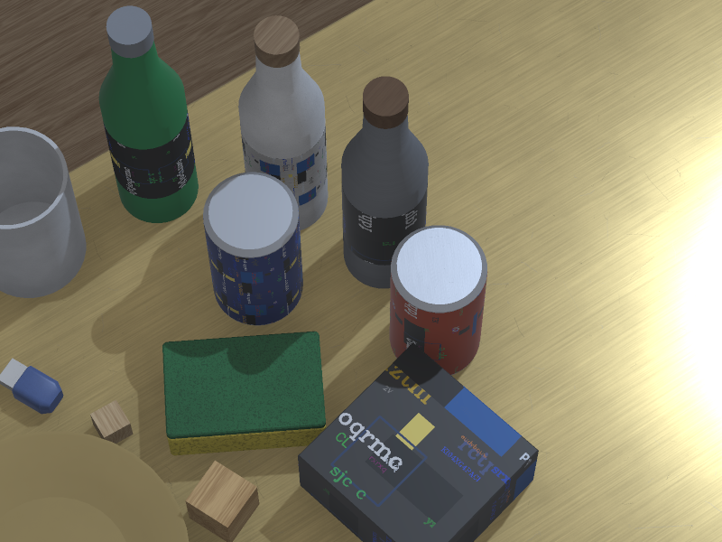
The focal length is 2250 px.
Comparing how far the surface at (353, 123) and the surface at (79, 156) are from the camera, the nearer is the surface at (353, 123).
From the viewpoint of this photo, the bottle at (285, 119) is 154 centimeters away.
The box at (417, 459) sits 154 centimeters from the camera.
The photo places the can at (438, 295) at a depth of 152 centimeters.
